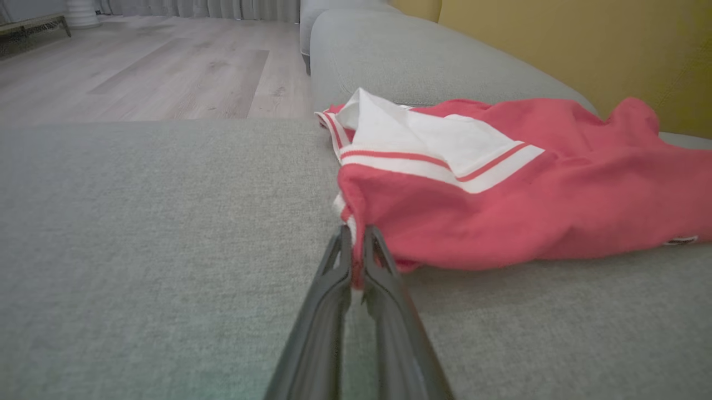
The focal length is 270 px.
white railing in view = no
